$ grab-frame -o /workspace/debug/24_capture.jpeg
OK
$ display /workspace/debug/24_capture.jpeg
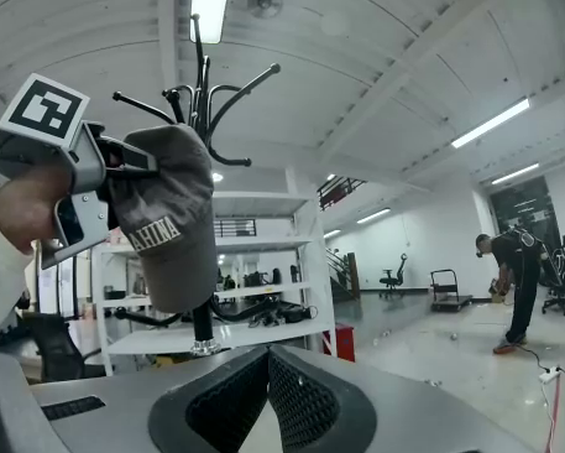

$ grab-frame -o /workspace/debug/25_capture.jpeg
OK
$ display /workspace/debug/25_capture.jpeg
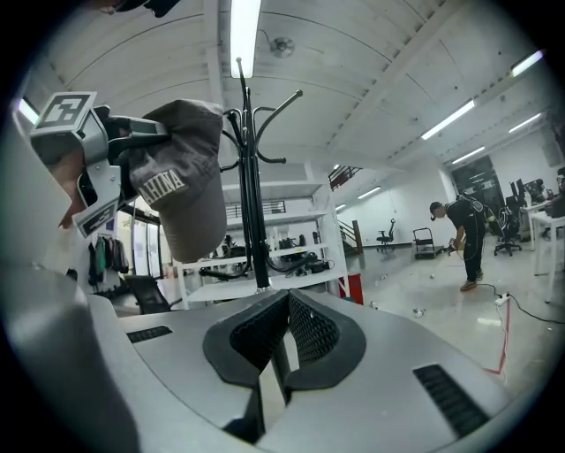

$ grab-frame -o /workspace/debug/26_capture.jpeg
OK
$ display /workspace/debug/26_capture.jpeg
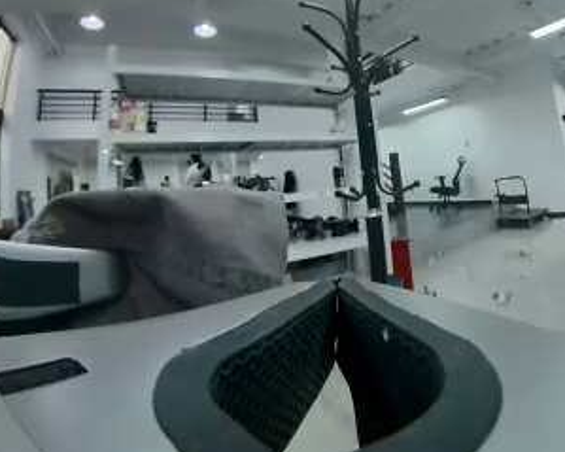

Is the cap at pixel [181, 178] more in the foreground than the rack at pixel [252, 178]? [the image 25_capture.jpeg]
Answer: Yep.
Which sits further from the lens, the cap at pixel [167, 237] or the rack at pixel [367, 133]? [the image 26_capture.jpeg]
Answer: The rack.
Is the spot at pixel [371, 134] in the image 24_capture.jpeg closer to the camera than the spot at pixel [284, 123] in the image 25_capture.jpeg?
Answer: Nope.
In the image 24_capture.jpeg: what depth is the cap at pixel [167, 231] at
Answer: Roughly 18.6 cm.
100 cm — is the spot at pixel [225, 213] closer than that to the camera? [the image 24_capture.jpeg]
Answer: Nope.
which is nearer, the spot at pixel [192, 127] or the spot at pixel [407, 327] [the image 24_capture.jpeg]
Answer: The spot at pixel [192, 127].
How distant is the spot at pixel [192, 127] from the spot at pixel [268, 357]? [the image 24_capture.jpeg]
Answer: Roughly 41.1 cm.
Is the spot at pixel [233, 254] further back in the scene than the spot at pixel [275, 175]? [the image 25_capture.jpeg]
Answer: Nope.
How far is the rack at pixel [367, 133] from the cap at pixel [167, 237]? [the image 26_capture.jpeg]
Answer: Roughly 68.7 cm.
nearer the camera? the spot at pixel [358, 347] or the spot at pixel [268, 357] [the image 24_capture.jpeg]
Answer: The spot at pixel [268, 357].
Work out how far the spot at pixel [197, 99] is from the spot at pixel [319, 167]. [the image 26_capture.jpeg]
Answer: Roughly 346.6 cm.
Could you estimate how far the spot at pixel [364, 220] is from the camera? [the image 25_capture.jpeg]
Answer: Roughly 465.3 cm.
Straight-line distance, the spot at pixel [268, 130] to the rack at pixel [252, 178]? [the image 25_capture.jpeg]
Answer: Roughly 200.5 cm.
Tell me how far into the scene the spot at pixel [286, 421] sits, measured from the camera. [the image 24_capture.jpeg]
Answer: Roughly 6.5 cm.
